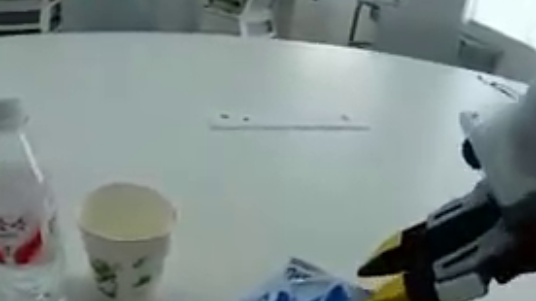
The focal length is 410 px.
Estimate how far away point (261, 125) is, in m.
0.631
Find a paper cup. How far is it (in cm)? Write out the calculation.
Location: (127, 216)
Edge pixels: (108, 298), (136, 185)
Apparent span = √((136 - 108)² + (298 - 185)²) = 116 px
Actual span ≈ 8.9 cm
Depth = focal length · actual span / apparent span = 410 · 8.9 / 116 = 31.5 cm
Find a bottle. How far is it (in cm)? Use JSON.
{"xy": [10, 191], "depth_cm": 21.7}
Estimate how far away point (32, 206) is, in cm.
22.8
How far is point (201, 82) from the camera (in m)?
0.760
